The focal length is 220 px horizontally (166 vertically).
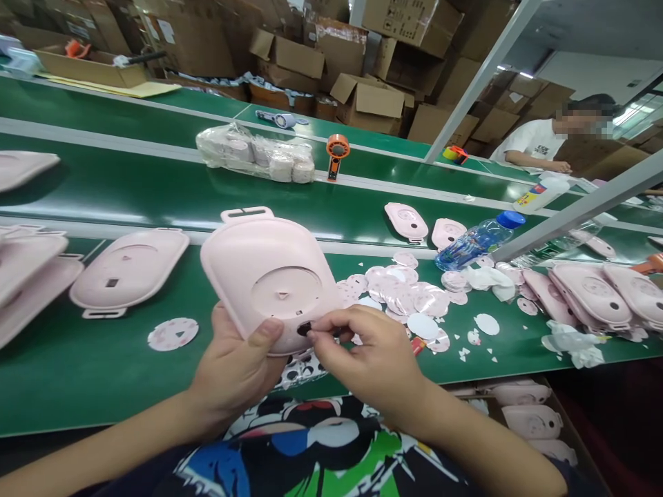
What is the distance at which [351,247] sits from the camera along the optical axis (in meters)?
0.477

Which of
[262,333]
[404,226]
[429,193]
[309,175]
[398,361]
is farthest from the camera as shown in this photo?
[429,193]

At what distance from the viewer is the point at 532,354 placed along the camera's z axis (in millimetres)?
343

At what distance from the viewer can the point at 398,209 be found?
1.857 feet

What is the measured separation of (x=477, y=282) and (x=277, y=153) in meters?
0.626

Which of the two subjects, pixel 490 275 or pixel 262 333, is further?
pixel 490 275

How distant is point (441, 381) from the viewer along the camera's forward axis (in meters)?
0.304

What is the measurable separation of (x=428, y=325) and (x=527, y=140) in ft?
5.649

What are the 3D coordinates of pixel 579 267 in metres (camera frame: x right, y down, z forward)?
(0.566, 0.059, 0.398)

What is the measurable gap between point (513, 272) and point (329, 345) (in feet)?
1.727

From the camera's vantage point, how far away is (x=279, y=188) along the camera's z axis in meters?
0.664

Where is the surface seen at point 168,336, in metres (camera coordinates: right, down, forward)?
(-0.212, 0.157, 0.337)

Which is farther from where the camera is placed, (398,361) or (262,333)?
(262,333)

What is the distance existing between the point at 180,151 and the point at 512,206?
112.7 cm

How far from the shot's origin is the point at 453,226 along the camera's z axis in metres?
0.541

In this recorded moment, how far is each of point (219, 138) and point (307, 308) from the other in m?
0.597

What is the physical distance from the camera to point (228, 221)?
0.661ft

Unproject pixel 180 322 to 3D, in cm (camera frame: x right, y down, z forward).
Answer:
(-20.6, 13.6, 34.9)

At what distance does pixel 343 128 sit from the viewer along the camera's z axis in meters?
1.009

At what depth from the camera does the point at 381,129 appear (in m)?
1.577

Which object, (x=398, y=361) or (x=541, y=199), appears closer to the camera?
(x=398, y=361)

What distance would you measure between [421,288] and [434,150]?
84.5 centimetres

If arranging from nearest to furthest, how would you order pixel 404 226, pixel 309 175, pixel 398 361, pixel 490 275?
pixel 398 361 → pixel 490 275 → pixel 404 226 → pixel 309 175
